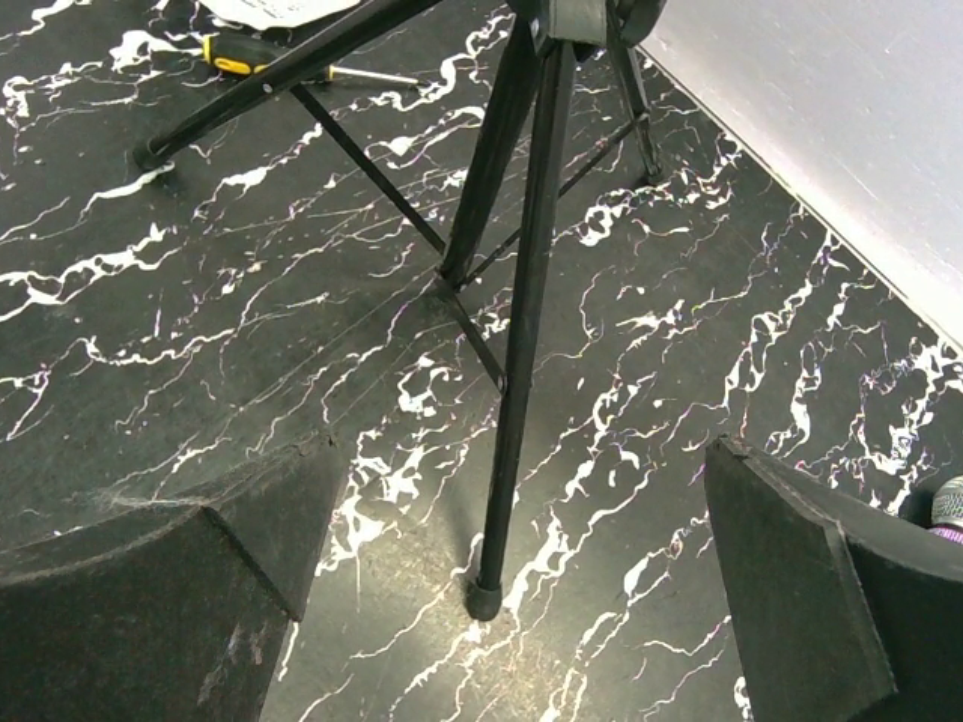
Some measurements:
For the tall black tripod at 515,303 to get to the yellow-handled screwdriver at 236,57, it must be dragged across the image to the left.
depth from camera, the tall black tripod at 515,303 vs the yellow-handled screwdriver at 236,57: closer
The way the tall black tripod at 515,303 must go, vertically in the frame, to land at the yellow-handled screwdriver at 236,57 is up.
